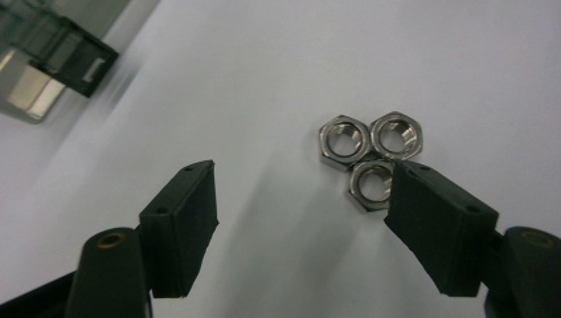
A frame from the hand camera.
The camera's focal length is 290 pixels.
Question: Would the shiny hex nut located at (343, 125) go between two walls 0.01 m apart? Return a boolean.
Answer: False

